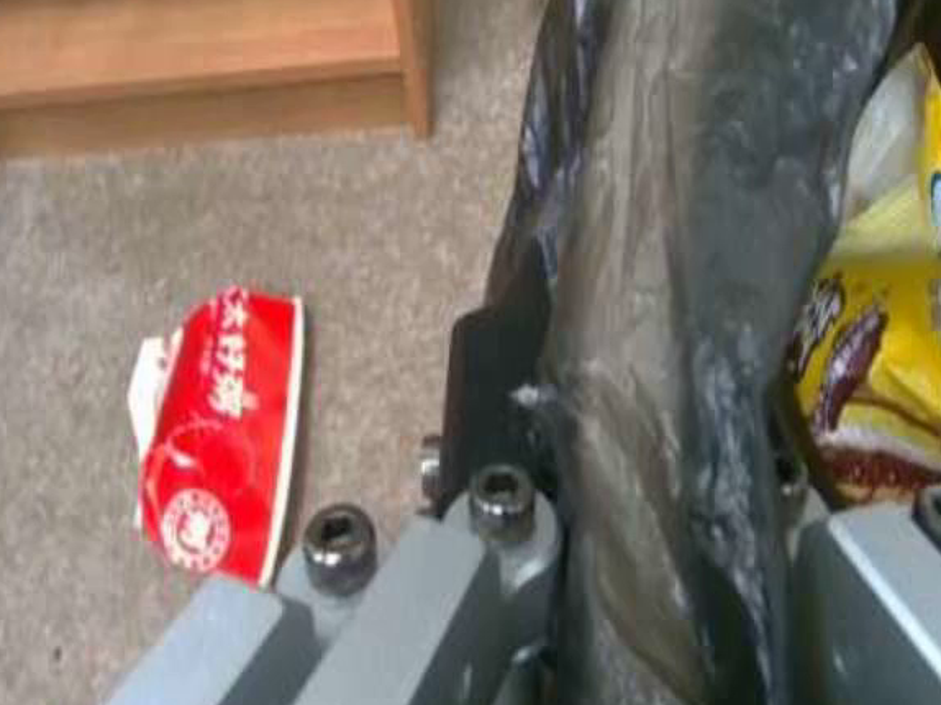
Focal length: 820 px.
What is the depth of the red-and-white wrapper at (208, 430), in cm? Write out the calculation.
Actual span ~ 9.9 cm
Edge pixels: (134, 421), (293, 441)
Span in pixels = sqrt((293 - 134)**2 + (441 - 421)**2) = 160 px
Distance = focal length * actual span / span in pixels = 820 * 9.9 / 160 = 50.7 cm
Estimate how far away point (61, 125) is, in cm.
68.3
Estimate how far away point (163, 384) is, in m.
0.512
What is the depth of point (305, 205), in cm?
65.7
